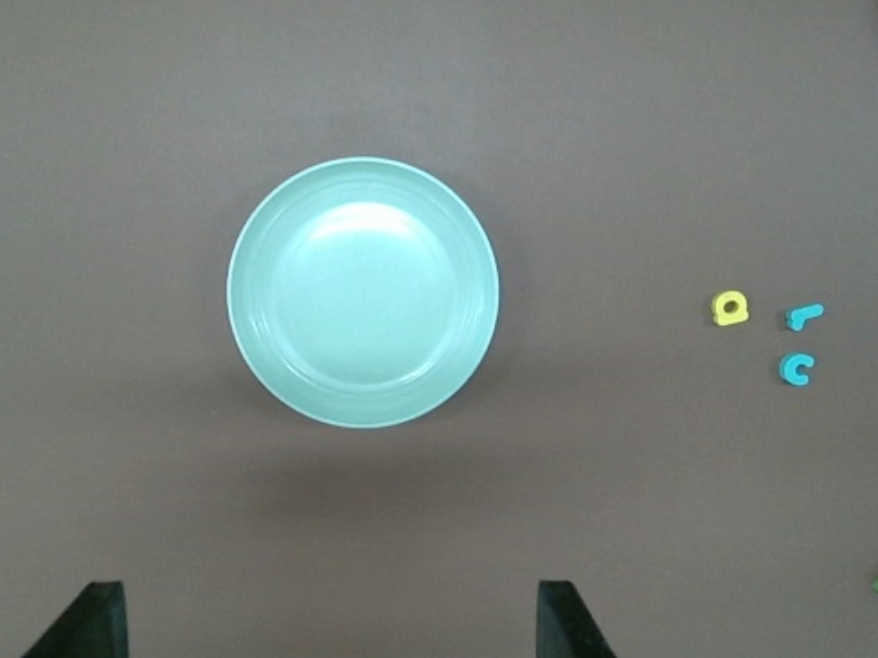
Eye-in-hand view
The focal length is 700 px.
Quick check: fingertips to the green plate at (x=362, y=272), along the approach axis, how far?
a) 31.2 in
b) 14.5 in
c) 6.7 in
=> b)
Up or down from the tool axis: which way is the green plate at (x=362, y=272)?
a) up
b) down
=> a)
